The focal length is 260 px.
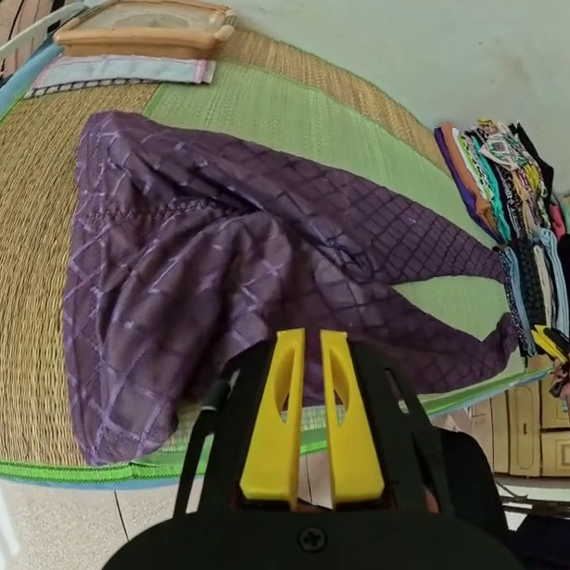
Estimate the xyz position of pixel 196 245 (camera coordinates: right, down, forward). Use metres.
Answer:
(-0.093, -0.044, 0.268)

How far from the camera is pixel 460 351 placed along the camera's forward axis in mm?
435

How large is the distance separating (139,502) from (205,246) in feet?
2.589

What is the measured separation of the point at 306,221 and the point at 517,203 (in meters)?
0.879

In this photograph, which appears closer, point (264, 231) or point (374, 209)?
point (264, 231)

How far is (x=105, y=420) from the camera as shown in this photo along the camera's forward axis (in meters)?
0.180

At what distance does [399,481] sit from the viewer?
5.0 centimetres

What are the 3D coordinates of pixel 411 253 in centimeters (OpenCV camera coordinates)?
(24.4, -7.0, 47.8)

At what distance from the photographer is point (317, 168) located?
444mm

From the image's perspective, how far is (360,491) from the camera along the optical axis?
0.050 meters

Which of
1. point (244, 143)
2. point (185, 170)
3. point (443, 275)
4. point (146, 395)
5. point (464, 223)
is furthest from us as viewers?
point (464, 223)

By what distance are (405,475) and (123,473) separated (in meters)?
0.248

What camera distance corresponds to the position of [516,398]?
1.248m

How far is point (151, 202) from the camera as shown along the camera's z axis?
0.273 meters

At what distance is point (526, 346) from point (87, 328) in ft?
3.680

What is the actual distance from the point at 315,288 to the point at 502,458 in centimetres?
221.0

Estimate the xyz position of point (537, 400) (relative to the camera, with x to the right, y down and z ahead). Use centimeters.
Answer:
(171.6, 69.1, 110.2)

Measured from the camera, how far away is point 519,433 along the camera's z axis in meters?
1.153

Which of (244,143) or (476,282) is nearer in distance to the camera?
(244,143)

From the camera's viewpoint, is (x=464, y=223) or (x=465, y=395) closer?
(x=465, y=395)

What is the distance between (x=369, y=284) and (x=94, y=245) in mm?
346

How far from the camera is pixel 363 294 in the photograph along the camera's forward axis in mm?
341

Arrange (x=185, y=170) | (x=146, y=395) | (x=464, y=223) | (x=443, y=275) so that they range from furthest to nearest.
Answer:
(x=464, y=223), (x=443, y=275), (x=185, y=170), (x=146, y=395)
